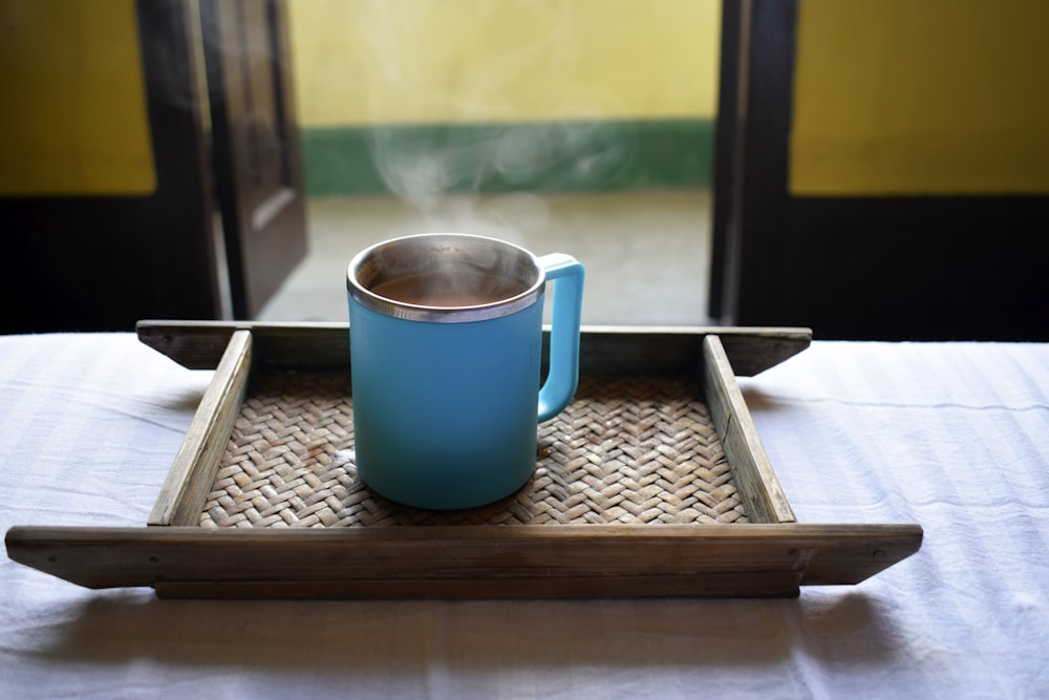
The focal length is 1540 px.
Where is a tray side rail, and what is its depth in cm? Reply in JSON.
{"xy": [593, 346], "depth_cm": 80.7}
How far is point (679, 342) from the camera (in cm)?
80.7
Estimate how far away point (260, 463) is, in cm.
71.1
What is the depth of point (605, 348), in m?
0.808
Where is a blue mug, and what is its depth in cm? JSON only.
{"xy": [455, 365], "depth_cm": 64.7}
